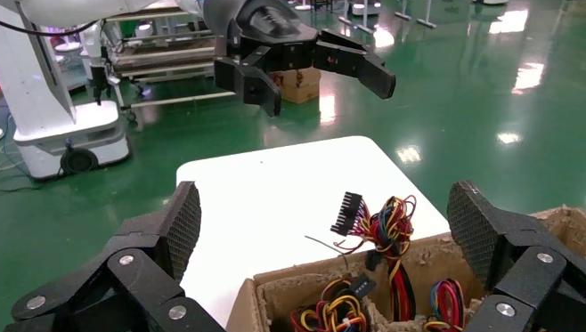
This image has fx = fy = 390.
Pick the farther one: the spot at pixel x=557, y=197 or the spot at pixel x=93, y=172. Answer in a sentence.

Of the spot at pixel x=557, y=197 and the spot at pixel x=93, y=172, the more distant from the viewpoint is the spot at pixel x=93, y=172.

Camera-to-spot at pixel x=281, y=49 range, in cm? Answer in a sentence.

From where the picture was taken, the spot at pixel x=281, y=49 is about 35cm away.

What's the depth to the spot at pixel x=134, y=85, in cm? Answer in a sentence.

The estimated depth of the spot at pixel x=134, y=85 from the camera is 368cm.

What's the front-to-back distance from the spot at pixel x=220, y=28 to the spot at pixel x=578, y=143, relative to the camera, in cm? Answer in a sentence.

The front-to-back separation from the spot at pixel x=220, y=28 back to the spot at pixel x=578, y=143 is 209cm.

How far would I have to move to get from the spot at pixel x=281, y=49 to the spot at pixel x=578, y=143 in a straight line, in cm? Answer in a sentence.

distance from the spot at pixel x=281, y=49 to the spot at pixel x=578, y=143 is roughly 285cm

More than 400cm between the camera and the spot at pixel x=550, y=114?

no

